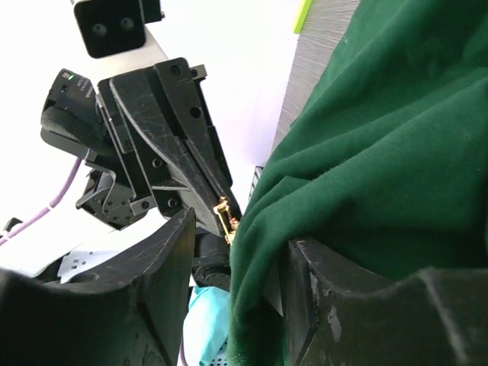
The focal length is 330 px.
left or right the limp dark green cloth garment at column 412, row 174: Right
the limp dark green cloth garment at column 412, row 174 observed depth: 115 mm
